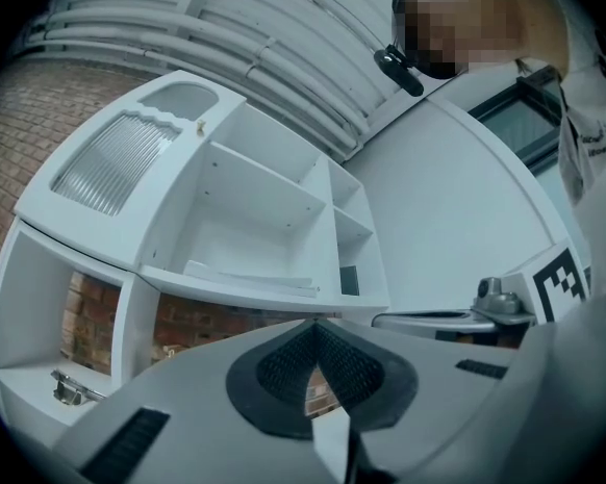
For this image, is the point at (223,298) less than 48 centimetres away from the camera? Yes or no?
Yes
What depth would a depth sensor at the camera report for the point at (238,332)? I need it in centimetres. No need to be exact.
46 centimetres
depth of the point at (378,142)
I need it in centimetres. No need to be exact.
121 centimetres
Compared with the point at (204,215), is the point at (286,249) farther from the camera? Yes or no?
Yes
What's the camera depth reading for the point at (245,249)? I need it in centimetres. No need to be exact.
53 centimetres
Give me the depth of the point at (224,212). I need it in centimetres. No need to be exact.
53 centimetres
